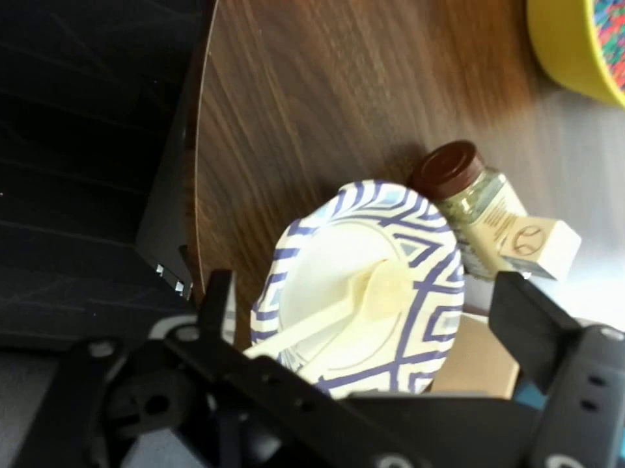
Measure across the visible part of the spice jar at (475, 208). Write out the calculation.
True size ≈ 7.6 cm
Edge pixels: (436, 149), (500, 246)
Size in the image = √((500 - 436)² + (246 - 149)²) = 116 px
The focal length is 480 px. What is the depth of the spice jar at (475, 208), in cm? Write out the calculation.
Distance = focal length × true size / size in the image = 480 × 7.6 / 116 = 31.4 cm
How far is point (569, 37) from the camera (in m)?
0.311
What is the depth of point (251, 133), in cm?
27.2
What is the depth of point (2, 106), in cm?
104.9
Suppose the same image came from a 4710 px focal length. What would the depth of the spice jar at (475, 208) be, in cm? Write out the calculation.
Distance = focal length × true size / size in the image = 4710 × 7.6 / 116 = 308.6 cm
